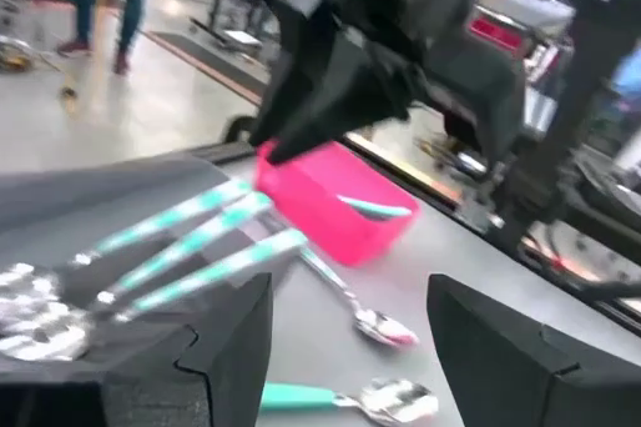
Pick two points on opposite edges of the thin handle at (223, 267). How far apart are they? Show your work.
Physical span ~ 13.0 cm
Edges: (120, 312), (303, 234)
Span in the image = sqrt((303 - 120)**2 + (312 - 234)**2) = 199 px
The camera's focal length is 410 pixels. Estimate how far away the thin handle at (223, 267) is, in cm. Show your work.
Distance from the camera = focal length * physical span / span in the image = 410 * 13.0 / 199 = 26.8 cm
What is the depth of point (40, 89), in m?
2.197
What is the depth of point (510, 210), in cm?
62.4
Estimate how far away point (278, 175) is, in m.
0.476
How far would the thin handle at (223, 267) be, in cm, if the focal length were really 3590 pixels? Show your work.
Distance from the camera = focal length * physical span / span in the image = 3590 * 13.0 / 199 = 234.5 cm
